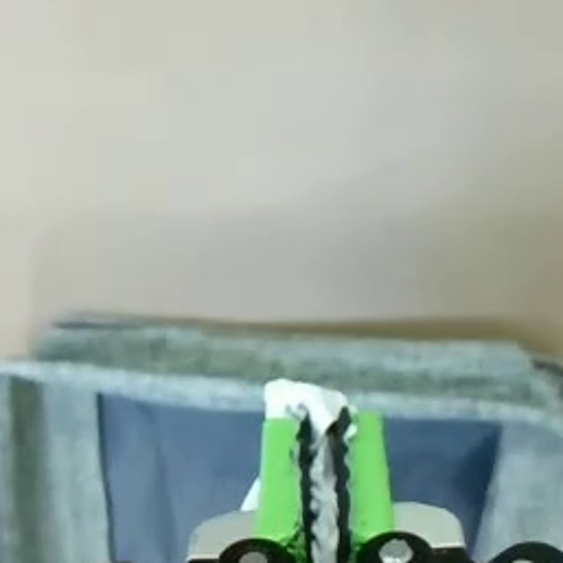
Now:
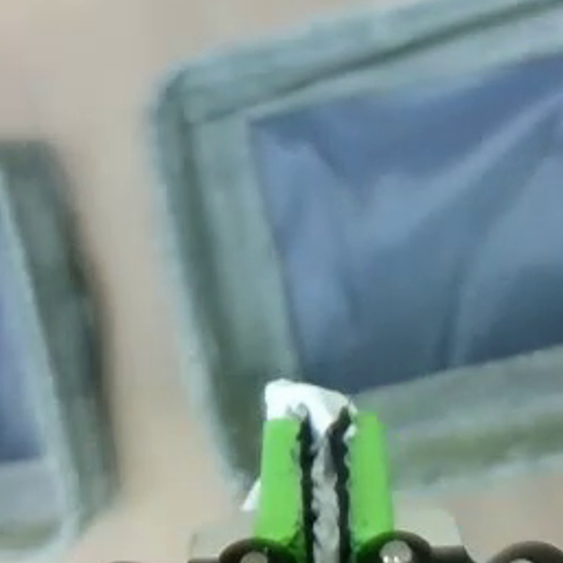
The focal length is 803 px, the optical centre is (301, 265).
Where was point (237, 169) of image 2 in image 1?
[80, 423]
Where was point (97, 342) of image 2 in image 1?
out of view
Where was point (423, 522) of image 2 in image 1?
on the gripper
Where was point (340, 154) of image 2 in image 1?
[179, 439]
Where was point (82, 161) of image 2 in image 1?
out of view
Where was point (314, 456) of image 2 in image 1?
on the gripper
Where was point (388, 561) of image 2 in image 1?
on the gripper
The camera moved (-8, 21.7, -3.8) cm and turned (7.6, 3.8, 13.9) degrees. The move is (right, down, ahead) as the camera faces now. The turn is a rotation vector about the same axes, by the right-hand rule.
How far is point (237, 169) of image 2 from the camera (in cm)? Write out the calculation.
Same point in image 1: (80, 423)
Lens distortion: too large to triangulate
Estimated depth ≈ 42.6 cm
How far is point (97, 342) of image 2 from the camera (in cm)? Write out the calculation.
Same point in image 1: out of view, so can't triangulate
Estimated depth ≈ 45.1 cm
